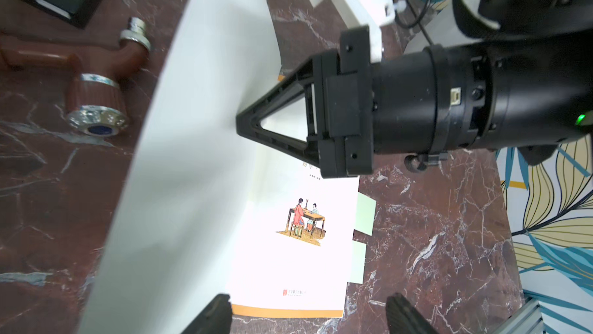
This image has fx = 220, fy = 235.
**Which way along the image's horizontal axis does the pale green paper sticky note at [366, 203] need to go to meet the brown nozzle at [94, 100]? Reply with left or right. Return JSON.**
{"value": "left"}

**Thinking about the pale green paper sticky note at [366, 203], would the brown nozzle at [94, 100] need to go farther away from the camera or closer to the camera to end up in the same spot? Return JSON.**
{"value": "farther"}

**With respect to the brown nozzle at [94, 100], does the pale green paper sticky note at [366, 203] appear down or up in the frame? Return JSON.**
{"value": "down"}

